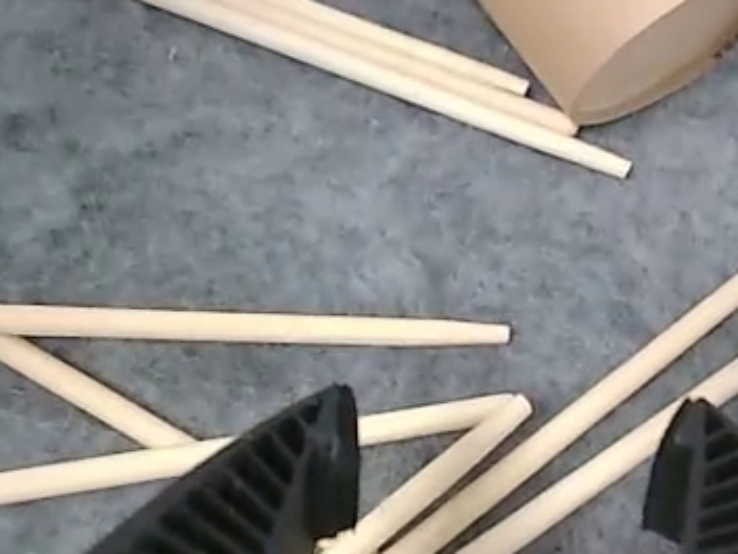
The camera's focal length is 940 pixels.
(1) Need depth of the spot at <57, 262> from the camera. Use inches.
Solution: 8 in
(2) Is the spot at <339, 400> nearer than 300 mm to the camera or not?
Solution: yes
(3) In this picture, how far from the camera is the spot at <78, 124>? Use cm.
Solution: 21 cm
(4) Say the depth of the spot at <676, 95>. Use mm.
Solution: 219 mm
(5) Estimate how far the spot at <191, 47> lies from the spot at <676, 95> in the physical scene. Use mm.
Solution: 115 mm
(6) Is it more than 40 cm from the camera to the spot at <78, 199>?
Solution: no
